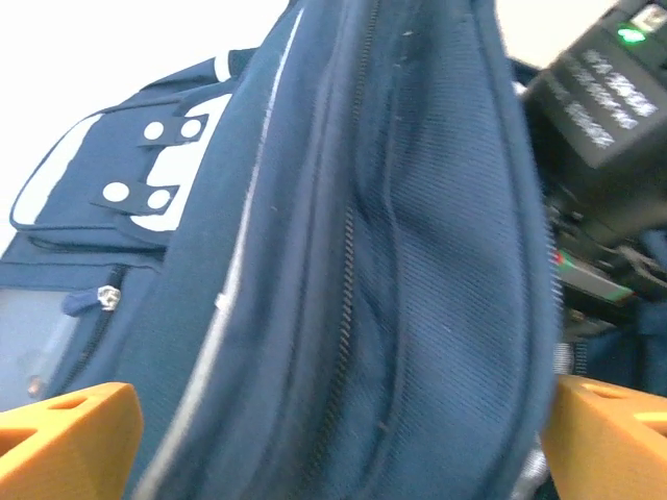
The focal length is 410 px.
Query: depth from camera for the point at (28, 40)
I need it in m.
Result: 0.369 metres
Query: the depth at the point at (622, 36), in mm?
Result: 96 millimetres
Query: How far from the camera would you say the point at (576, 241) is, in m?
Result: 0.112 metres
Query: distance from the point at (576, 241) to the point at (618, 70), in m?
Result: 0.043 metres
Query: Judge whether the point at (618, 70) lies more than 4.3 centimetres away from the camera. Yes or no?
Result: yes
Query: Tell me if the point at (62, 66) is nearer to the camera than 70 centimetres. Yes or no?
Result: yes
